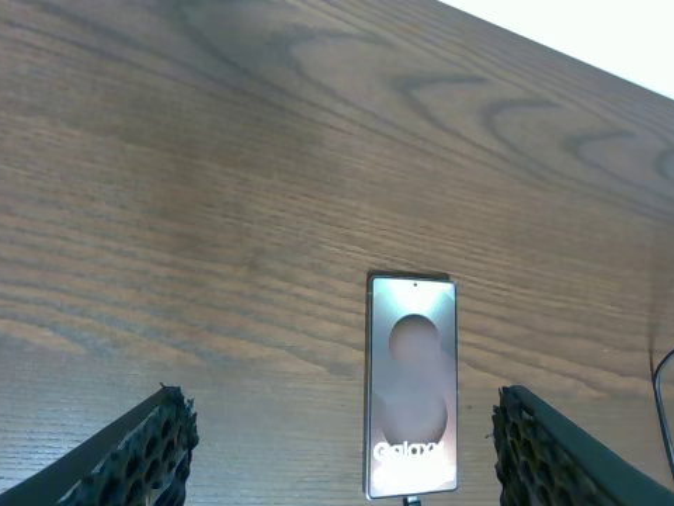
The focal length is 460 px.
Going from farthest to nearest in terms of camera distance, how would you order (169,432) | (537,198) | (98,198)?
(537,198) > (98,198) > (169,432)

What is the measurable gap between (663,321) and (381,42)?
1.327ft

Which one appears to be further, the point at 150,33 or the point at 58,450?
the point at 150,33

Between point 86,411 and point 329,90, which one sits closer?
point 86,411

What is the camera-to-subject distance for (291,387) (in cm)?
32.3

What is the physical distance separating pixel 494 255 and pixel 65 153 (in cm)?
34.4

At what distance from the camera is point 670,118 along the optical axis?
53.5cm

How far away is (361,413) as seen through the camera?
0.34 meters

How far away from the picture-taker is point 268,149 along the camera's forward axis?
345 mm

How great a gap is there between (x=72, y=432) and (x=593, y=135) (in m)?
0.53

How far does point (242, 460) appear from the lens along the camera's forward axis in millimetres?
304

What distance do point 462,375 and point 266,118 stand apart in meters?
0.26

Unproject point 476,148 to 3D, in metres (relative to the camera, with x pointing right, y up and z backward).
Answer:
(0.128, 0.096, -0.419)

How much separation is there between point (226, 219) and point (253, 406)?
0.13m

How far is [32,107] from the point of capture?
11.42 inches

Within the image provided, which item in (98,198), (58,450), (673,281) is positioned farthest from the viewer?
(673,281)

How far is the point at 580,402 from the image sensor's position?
1.371 feet

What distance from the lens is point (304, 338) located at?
1.090ft

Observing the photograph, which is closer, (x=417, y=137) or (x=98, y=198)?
(x=98, y=198)

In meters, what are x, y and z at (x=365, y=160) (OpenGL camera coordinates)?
(0.023, 0.075, -0.374)

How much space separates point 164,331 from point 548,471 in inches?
10.57

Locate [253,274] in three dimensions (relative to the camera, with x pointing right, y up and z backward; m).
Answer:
(-0.060, -0.015, -0.326)

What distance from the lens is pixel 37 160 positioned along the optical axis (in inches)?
11.28
